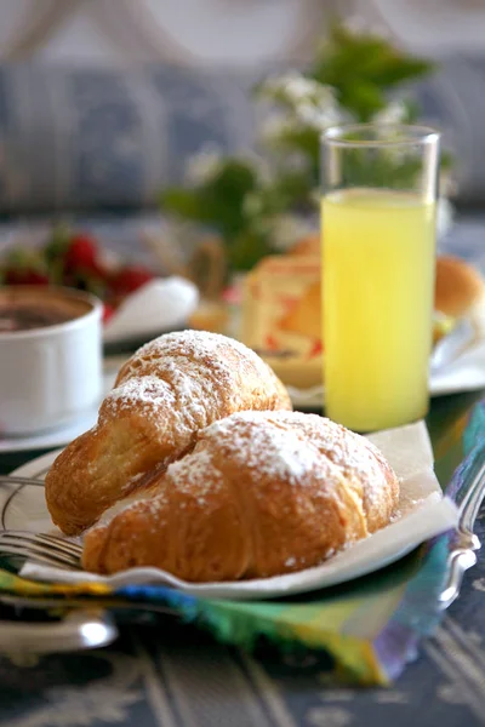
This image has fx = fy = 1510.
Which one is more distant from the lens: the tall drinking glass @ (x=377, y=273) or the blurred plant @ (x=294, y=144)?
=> The blurred plant.
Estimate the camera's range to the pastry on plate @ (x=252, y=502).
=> 537 mm.
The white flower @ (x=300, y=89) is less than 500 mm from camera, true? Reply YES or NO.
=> NO.
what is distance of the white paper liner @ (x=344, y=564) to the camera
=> 536 mm.
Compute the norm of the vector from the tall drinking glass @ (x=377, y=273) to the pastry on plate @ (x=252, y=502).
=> 222 mm.
